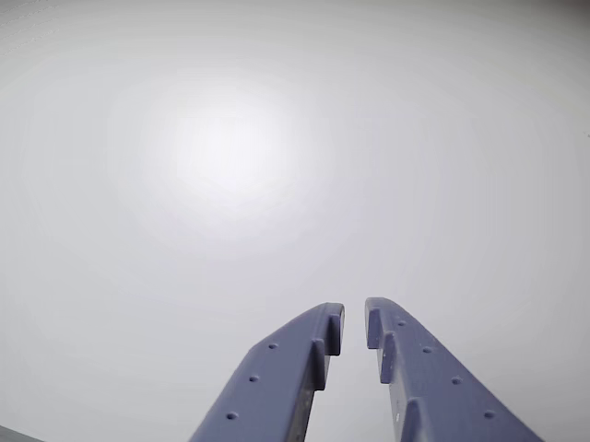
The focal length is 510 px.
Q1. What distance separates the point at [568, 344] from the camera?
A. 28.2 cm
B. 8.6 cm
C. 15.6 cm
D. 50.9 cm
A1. A

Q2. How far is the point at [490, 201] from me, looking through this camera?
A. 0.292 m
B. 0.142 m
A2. A

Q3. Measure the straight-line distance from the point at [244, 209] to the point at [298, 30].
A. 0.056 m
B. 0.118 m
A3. B

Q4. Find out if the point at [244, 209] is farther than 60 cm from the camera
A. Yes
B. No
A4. B

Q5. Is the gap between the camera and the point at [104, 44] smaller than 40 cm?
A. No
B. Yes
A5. B

